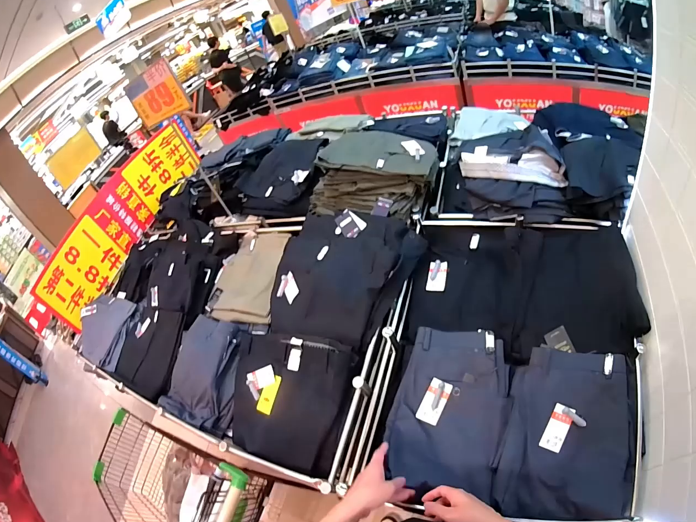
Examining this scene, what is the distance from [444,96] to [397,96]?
1.023 feet

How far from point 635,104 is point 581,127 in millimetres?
1213

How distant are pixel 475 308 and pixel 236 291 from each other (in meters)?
0.73

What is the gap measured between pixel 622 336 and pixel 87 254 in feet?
6.52

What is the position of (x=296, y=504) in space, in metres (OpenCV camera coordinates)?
(-0.244, 1.052, 1.188)

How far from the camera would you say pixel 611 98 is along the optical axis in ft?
4.60

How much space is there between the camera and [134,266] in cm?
131.2

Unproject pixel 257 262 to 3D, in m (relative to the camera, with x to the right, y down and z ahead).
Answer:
(-0.298, 0.001, 1.097)

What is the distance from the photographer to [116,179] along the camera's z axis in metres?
1.42

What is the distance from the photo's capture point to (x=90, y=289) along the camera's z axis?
1279 millimetres

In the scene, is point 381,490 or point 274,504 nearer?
point 381,490

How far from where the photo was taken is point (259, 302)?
39.28 inches

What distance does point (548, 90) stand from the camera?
1.57m

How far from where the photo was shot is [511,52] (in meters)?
1.63

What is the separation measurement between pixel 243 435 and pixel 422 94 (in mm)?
2061

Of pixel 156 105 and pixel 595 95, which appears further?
pixel 595 95

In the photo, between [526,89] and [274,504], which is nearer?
[274,504]

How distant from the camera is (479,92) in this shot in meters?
1.76

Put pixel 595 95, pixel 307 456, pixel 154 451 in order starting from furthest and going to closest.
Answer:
pixel 595 95 → pixel 154 451 → pixel 307 456

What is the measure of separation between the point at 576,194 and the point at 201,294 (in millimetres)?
1201

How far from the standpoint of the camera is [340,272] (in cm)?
83.8

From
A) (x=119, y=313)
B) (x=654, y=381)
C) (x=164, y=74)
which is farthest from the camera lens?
(x=119, y=313)

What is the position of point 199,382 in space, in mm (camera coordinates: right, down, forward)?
(-423, 329, 843)
